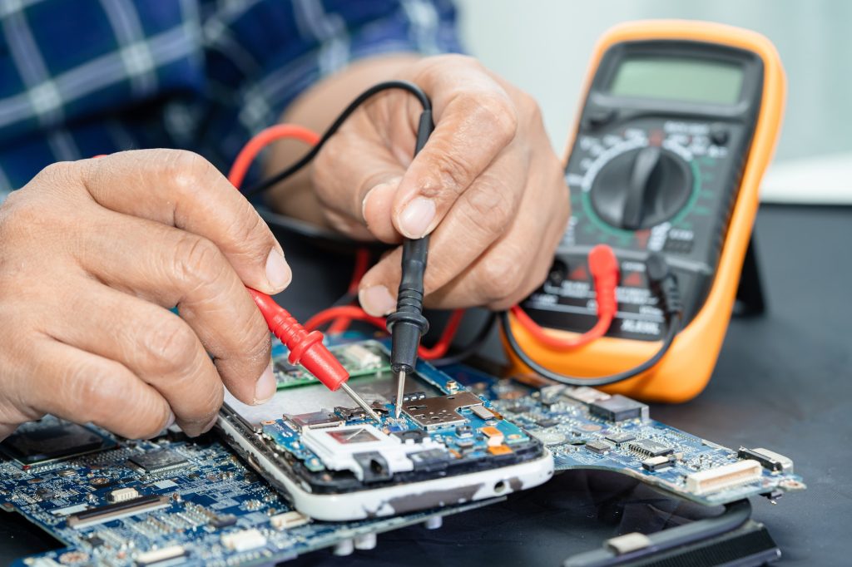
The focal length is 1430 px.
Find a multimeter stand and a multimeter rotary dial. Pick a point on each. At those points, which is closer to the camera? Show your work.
Multimeter stand: pixel (750, 286), depth ~ 54.8 cm
Multimeter rotary dial: pixel (640, 187), depth ~ 49.0 cm
Comparison: 49.0 < 54.8
Closer: multimeter rotary dial
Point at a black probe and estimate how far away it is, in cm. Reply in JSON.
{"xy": [412, 249], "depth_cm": 42.7}
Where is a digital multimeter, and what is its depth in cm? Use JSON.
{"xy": [662, 197], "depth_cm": 49.5}
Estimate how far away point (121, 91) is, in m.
0.606
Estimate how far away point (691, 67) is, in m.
0.533
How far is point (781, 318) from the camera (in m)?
0.550
